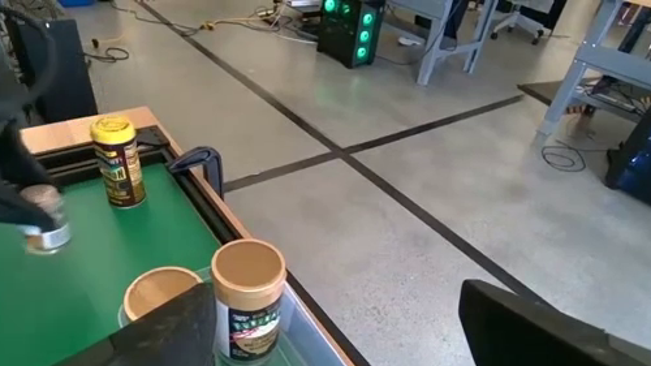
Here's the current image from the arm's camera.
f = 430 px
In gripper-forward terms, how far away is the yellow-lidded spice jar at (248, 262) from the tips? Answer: Roughly 21.2 centimeters ahead of the tips.
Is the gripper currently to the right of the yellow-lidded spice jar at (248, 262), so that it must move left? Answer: Yes.
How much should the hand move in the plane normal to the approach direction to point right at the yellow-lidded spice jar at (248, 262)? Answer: It's 4.7 centimeters to the left and 8.6 centimeters down in the gripper's frame.
